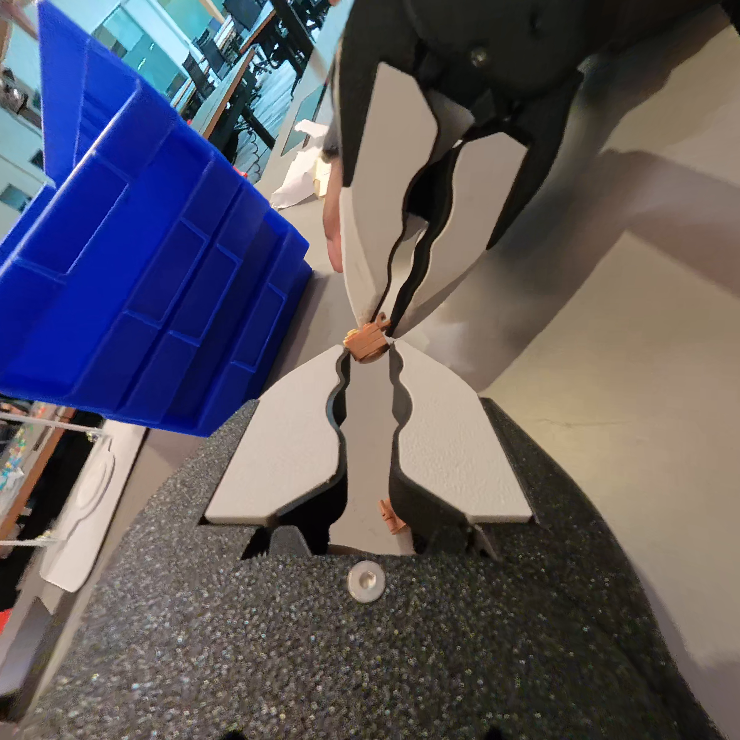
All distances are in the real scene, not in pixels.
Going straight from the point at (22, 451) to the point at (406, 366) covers 201.7 cm.
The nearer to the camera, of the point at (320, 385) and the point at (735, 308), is the point at (320, 385).
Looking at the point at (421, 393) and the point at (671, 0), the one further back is the point at (671, 0).
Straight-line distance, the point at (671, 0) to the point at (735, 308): 19.4 cm.
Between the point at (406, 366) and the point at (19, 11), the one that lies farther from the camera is the point at (19, 11).
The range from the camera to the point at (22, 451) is 136.3 cm.
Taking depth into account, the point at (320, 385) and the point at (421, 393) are 3.2 cm apart.
